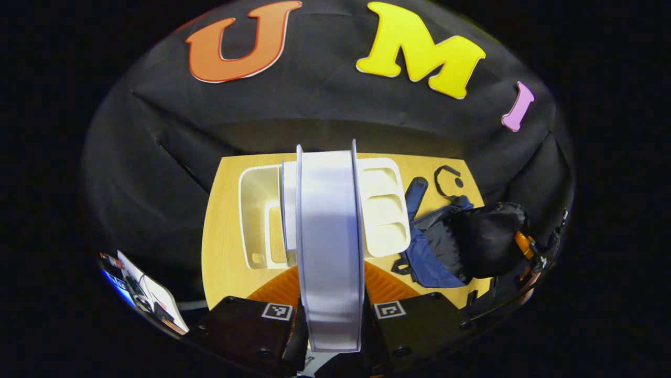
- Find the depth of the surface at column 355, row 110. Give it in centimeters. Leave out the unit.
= 39
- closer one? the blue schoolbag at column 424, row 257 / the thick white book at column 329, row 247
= thick white book
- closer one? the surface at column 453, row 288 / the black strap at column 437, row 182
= surface at column 453, row 288
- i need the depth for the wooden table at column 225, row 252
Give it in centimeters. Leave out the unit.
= 36
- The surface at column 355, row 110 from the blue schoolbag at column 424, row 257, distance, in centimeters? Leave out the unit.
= 50
